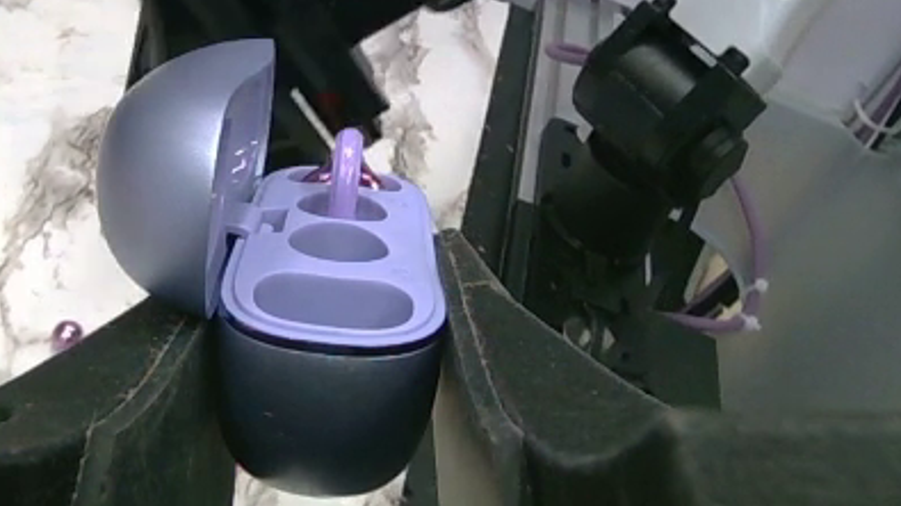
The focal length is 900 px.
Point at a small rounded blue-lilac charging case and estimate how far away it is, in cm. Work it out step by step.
Position in the image: (329, 311)
Edges: (171, 63), (409, 459)
Apparent size = √((409 − 171)² + (459 − 63)²) = 462 px
Physical size ≈ 5.4 cm
Depth = focal length × physical size ÷ apparent size = 900 × 5.4 ÷ 462 = 10.5 cm
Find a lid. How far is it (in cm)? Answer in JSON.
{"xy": [181, 153], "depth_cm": 9.3}
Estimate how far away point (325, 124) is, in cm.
26.2
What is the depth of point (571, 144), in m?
0.585
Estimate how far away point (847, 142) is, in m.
0.734
